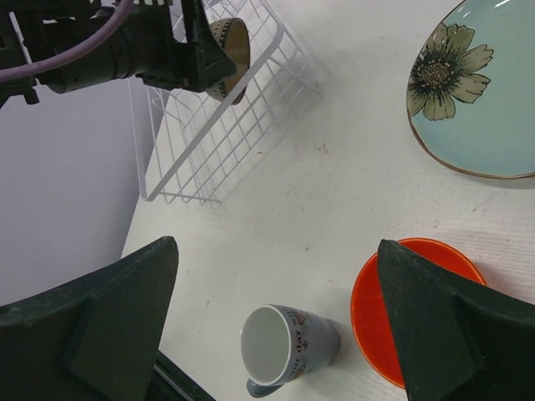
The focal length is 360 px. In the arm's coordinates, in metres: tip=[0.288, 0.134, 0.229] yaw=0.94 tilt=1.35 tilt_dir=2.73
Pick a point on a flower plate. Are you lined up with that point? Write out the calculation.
Flower plate: at (524, 83)
Where the gripper would land, going straight down: (468, 295)
Offset right in the picture ≈ 0.081 m
Offset up in the picture ≈ 0.168 m
Picture right, in the arm's axes = (cos(yaw), sin(yaw)) = (cos(0.94), sin(0.94)) = (0.590, 0.808)
Picture up, in the arm's axes = (-sin(yaw), cos(yaw)) = (-0.808, 0.590)
Move = offset right · picture right + offset up · picture up = 0.081 · (0.590, 0.808) + 0.168 · (-0.808, 0.590) = (-0.088, 0.165) m
Target = tip + move = (0.288, 0.134) + (-0.088, 0.165) = (0.200, 0.299) m
Distance to move = √((-0.088)² + 0.165²) = 0.187 m
Lined up (within 0.02 m)? 0.187 ≥ 0.02, so no
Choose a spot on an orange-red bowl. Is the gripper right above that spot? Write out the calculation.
Orange-red bowl: at (369, 315)
Where the gripper would land, going straight down: (468, 295)
Offset right in the picture ≈ -0.069 m
Offset up in the picture ≈ -0.014 m
Picture right, in the arm's axes = (cos(yaw), sin(yaw)) = (cos(0.94), sin(0.94)) = (0.590, 0.808)
Picture up, in the arm's axes = (-sin(yaw), cos(yaw)) = (-0.808, 0.590)
Move = offset right · picture right + offset up · picture up = -0.069 · (0.590, 0.808) + (-0.014) · (-0.808, 0.590) = (-0.029, -0.064) m
Target = tip + move = (0.288, 0.134) + (-0.029, -0.064) = (0.259, 0.070) m
Distance to move = √((-0.029)² + (-0.064)²) = 0.070 m
Lined up (within 0.02 m)? 0.070 ≥ 0.02, so no
